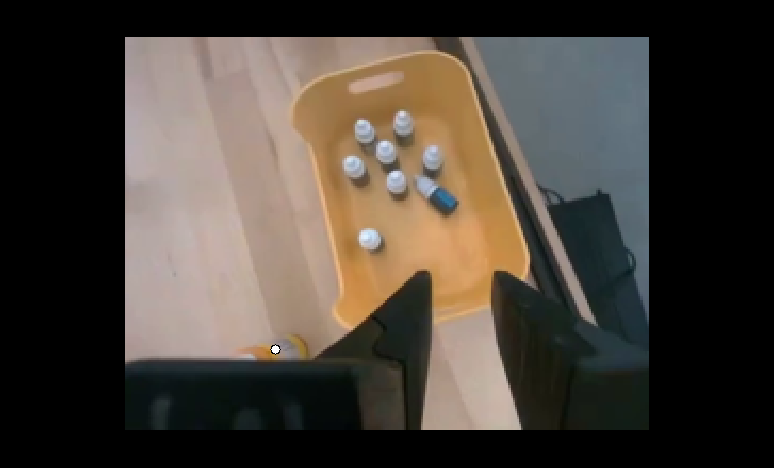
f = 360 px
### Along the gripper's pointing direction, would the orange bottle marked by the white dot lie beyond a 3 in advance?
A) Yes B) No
A) Yes

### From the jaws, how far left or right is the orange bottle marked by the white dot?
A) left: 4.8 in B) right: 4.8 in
A) left: 4.8 in

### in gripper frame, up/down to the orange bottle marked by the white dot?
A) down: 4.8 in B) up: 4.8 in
A) down: 4.8 in

